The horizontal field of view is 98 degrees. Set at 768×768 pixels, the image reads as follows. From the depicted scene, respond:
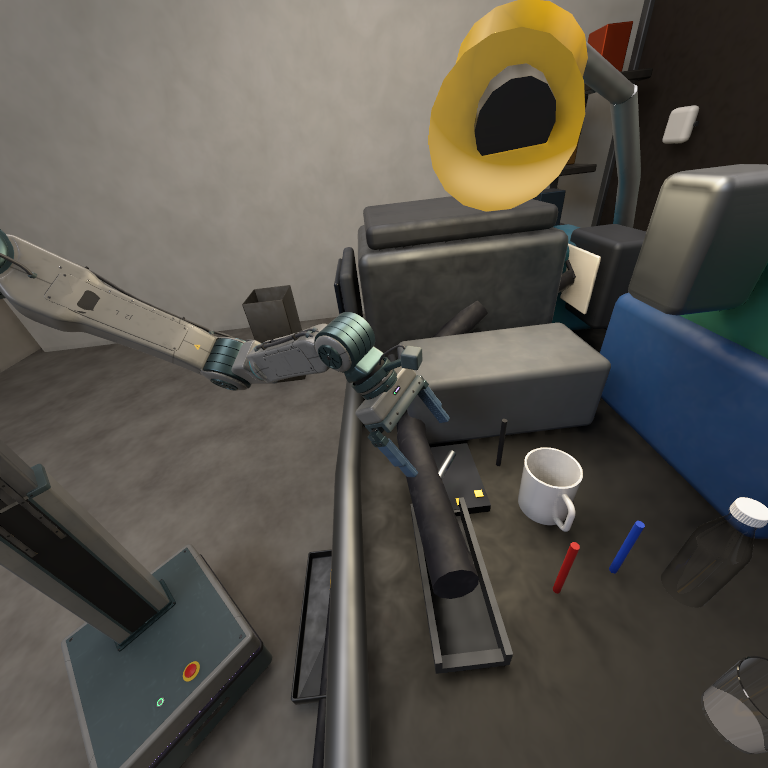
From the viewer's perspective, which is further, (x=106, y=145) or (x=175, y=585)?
(x=106, y=145)

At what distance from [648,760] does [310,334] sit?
0.694m

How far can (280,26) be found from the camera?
2.492 m

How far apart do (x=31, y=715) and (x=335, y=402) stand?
1884 mm

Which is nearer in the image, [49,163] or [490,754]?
[490,754]

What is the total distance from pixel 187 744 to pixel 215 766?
12.1 centimetres

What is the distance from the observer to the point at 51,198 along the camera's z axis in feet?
9.841

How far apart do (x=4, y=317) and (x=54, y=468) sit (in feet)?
8.893

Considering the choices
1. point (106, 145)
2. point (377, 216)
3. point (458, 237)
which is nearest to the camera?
point (458, 237)

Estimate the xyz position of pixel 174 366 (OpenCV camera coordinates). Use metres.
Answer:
(-2.036, -0.170, 3.213)

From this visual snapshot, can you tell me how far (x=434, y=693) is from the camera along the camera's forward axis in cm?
47.2

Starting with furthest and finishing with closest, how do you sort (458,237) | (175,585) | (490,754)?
(175,585) → (458,237) → (490,754)

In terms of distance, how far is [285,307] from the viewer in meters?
2.431

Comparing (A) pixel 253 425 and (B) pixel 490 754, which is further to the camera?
(A) pixel 253 425

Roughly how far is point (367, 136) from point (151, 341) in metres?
3.112

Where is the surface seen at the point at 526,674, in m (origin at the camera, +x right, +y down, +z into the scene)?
(0.206, 0.421, 0.479)

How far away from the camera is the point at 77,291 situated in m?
0.566

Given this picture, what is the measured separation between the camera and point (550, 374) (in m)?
0.755

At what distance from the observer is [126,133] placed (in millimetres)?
2780

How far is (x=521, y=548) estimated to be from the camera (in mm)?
626

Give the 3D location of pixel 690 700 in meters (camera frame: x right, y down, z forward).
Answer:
(0.409, 0.422, 0.441)

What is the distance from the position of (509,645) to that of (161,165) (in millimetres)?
3986

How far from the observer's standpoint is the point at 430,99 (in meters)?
2.791
